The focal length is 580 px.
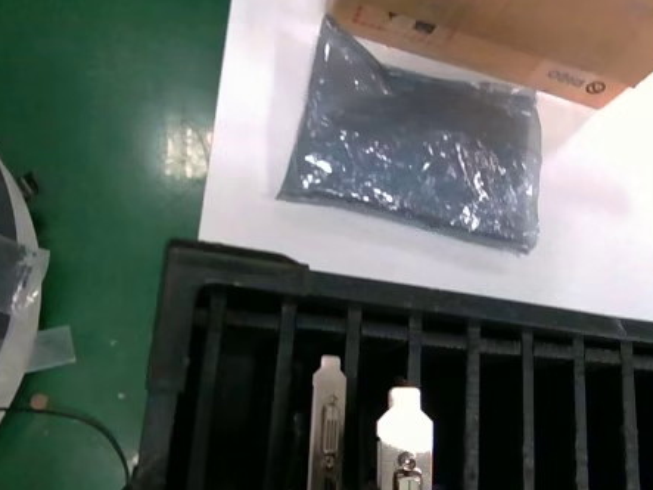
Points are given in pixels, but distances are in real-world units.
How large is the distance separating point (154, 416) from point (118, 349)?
85.5 centimetres

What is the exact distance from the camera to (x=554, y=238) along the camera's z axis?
541 millimetres

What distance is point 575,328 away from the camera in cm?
34.7

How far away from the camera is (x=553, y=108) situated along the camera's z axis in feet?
1.939

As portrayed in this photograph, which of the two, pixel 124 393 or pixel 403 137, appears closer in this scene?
pixel 403 137

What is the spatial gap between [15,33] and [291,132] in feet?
3.136

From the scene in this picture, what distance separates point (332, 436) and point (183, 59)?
3.751 feet

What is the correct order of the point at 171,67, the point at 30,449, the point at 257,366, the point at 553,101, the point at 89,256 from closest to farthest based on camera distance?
the point at 257,366, the point at 553,101, the point at 30,449, the point at 89,256, the point at 171,67

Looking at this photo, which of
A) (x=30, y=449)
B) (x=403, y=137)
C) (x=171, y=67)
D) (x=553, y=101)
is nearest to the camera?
(x=403, y=137)

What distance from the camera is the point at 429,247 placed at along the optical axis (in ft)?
1.671

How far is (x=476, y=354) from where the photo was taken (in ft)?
1.156

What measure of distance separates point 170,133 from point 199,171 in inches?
3.93

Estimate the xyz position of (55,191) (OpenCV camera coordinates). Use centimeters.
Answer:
(-50.7, -9.9, 113.1)

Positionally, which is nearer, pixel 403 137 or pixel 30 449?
pixel 403 137

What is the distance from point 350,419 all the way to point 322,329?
5.5cm

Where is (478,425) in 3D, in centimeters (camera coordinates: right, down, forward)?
(9.2, 11.0, 34.0)

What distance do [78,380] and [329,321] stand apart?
2.802 ft

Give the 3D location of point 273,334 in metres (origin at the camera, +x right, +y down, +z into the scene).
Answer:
(-0.031, 0.053, 0.340)

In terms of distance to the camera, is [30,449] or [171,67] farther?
[171,67]

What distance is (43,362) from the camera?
91.5cm

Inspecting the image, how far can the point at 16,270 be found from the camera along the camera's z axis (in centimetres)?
87.1

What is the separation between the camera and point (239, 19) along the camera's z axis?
1.756 ft

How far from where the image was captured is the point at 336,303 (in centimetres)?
33.0
